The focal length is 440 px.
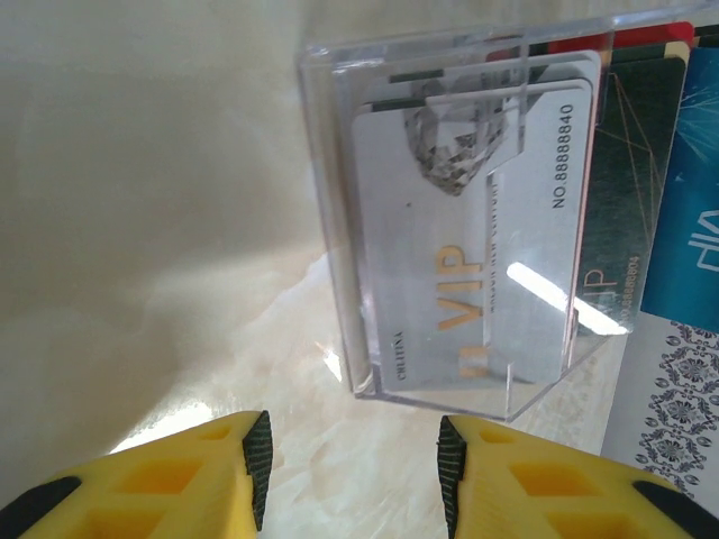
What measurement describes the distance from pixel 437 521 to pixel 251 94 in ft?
0.73

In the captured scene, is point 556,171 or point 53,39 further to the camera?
point 556,171

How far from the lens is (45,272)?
0.07 m

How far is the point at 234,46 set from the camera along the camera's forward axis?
3.55 inches

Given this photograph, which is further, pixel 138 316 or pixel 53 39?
pixel 138 316

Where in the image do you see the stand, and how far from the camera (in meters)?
(449,225), 0.116 meters

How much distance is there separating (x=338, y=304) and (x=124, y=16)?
0.09 metres

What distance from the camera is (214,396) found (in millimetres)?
106

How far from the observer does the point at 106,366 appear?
0.09m

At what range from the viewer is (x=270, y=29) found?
0.312ft

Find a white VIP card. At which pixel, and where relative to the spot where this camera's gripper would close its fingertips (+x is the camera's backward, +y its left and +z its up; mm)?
(472, 258), offset (-26, -32, 38)

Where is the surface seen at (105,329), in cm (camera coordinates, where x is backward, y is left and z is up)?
(-8.4, 4.7, -1.1)

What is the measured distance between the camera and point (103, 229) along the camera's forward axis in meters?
0.08

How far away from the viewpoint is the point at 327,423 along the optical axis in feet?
0.46

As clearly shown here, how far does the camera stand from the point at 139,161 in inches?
3.22

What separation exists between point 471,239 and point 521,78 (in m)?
0.04

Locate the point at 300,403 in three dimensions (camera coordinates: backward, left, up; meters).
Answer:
(-0.130, 0.015, -0.038)

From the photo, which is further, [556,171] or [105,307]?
[556,171]

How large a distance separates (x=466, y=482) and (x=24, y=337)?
79 mm
